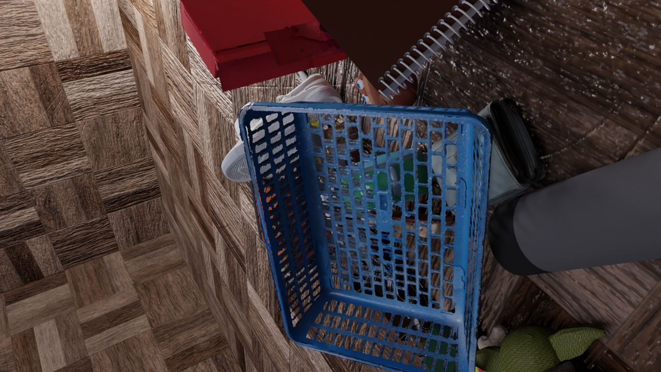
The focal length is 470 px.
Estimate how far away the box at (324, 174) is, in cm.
77.2
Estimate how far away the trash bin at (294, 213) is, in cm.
91.7
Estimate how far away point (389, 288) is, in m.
0.76
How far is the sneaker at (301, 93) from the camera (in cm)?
82.3
